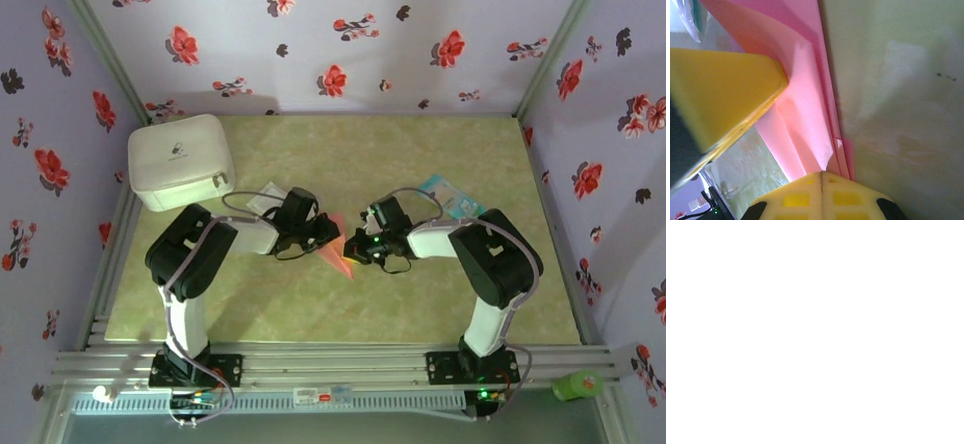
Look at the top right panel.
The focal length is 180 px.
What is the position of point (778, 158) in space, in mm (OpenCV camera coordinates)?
(-29, 35, 129)

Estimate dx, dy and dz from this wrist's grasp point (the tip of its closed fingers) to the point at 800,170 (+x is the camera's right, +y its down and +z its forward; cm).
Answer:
(-1.3, 0.1, 1.8)

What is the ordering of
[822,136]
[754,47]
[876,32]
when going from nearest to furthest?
[876,32]
[822,136]
[754,47]

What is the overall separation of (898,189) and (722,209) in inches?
17.58

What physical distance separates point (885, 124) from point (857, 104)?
0.01 metres

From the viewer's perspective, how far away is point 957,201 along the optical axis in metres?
0.05

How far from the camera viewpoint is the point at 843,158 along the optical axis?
8.0 cm

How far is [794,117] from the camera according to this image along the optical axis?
0.10 m

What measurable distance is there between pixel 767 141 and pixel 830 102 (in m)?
0.08

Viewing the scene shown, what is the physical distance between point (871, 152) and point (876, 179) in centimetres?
1.1

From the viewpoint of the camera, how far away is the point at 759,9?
0.301 ft

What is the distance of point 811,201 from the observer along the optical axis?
6.4cm

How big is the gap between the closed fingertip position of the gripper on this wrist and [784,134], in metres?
0.04

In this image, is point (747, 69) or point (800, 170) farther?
point (800, 170)

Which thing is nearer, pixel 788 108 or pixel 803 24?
pixel 803 24

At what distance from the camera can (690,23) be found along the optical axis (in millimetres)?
181

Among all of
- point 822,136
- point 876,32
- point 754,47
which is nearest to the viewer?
point 876,32

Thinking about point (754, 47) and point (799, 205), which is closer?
point (799, 205)

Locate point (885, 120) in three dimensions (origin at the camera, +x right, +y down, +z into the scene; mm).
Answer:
(23, 3, 61)

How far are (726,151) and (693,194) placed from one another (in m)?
0.55

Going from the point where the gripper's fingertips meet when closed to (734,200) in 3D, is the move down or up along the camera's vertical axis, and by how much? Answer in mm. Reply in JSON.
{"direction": "down", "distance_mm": 118}

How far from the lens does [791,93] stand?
0.305 ft

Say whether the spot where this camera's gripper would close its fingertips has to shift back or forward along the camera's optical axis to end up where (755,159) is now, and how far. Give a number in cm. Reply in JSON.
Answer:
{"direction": "forward", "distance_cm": 7.2}

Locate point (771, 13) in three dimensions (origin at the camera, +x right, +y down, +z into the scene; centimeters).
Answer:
(-2.3, -4.7, 8.6)

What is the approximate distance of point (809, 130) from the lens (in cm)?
9.1

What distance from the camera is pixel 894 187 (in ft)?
0.22

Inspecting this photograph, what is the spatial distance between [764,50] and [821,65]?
4.4 centimetres
